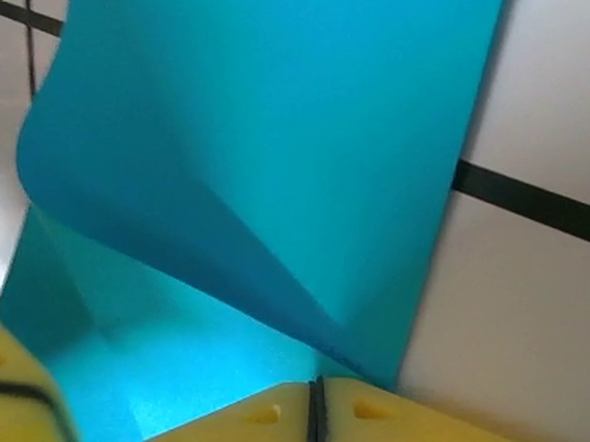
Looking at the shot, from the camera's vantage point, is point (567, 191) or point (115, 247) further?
point (115, 247)

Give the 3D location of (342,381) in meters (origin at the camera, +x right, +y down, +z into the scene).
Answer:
(0.007, 0.022, 0.088)

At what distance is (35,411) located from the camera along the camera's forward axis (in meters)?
0.089

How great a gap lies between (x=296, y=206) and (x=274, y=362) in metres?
0.029

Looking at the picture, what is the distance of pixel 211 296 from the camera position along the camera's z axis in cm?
11.6

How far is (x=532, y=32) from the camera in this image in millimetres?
65

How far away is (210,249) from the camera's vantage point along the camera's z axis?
0.114m

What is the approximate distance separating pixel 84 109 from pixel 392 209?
0.078 m

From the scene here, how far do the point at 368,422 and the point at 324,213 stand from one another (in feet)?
0.099

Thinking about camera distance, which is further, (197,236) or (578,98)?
(197,236)

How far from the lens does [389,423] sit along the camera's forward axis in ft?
0.250

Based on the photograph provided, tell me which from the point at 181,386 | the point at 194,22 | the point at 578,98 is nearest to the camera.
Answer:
the point at 578,98

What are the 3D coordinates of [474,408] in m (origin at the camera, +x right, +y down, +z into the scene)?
(0.024, 0.025, 0.084)

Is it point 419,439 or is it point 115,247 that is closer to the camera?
point 419,439

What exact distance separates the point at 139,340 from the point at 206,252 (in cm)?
3.4

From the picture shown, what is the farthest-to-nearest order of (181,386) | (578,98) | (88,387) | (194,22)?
(88,387), (181,386), (194,22), (578,98)

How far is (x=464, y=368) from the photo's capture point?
8.3cm

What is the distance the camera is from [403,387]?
3.61 inches

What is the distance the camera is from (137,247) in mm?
128

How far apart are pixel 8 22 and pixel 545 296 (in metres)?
0.144

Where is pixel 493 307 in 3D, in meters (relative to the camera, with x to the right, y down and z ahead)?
(0.025, 0.011, 0.077)

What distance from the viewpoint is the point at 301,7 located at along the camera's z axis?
0.086m

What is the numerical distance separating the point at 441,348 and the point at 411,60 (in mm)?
38
